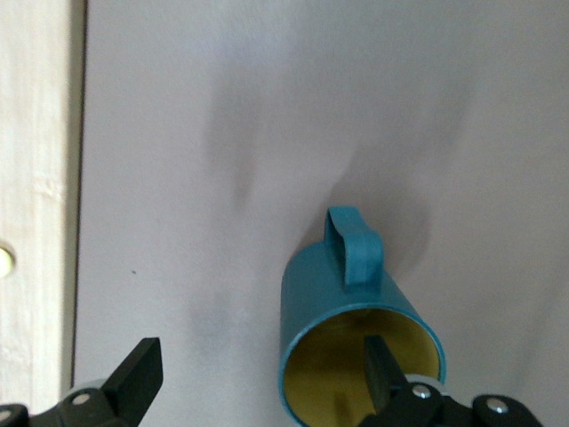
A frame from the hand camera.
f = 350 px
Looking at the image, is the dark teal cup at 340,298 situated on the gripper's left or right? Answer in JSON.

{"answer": "right"}

